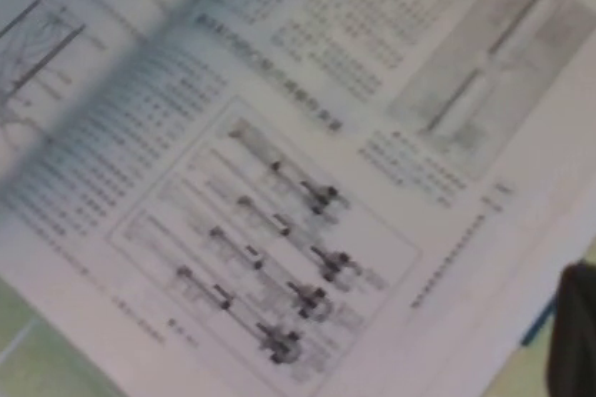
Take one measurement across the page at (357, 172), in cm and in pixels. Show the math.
Real span ≈ 19.9 cm
Opposite edges: (188, 14), (524, 328)
Span in the image = √((524 − 188)² + (328 − 14)²) = 460 px
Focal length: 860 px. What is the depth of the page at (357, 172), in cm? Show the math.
Depth = focal length × real span / span in the image = 860 × 19.9 / 460 = 37.2 cm
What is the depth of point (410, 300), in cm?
35.3
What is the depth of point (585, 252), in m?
0.359
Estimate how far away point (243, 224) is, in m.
0.368
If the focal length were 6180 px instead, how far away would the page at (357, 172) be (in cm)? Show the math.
Depth = focal length × real span / span in the image = 6180 × 19.9 / 460 = 267.4 cm
